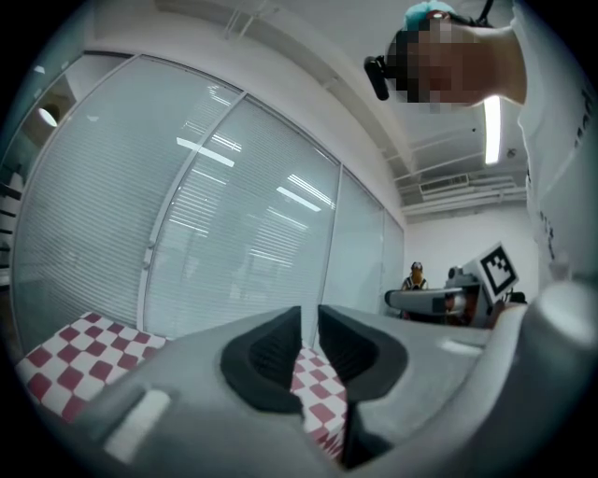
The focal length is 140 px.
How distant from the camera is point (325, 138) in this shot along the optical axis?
1.415 meters

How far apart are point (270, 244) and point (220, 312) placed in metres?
0.541

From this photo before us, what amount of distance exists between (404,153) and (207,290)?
3513 millimetres

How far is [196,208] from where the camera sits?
26.70 inches

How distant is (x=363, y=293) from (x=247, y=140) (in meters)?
2.032

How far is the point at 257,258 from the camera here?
894 mm

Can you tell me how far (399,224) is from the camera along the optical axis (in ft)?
8.864

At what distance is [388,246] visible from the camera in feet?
7.296

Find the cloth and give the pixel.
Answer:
[66, 355]

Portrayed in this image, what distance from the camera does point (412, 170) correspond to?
2411 millimetres

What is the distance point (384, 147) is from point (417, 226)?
1.983m

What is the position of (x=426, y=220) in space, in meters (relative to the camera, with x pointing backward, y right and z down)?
(-2.732, 2.976, -0.423)

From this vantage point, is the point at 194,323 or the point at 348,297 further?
the point at 348,297

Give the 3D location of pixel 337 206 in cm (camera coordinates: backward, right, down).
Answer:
(-143.7, 37.1, -33.3)

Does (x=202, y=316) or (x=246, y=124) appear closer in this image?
(x=202, y=316)

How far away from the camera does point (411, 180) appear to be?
267.6 centimetres

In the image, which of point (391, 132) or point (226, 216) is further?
point (391, 132)

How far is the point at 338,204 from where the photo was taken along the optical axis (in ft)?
4.765
